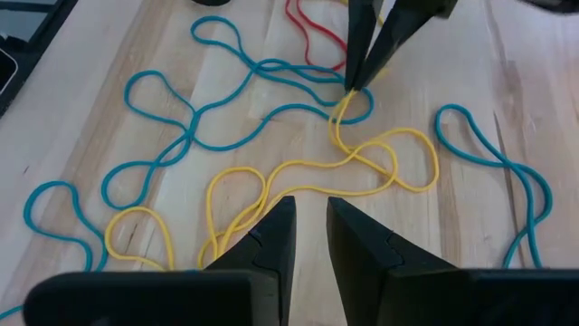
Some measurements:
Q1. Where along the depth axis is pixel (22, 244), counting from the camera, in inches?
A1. 7.1in

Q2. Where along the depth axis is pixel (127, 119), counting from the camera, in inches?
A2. 8.5in

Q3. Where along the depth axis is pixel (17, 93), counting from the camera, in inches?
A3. 9.1in

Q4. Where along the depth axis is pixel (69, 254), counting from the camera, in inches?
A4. 6.9in

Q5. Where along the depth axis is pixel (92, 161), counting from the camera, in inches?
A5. 8.0in

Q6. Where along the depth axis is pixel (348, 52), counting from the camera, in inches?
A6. 7.3in

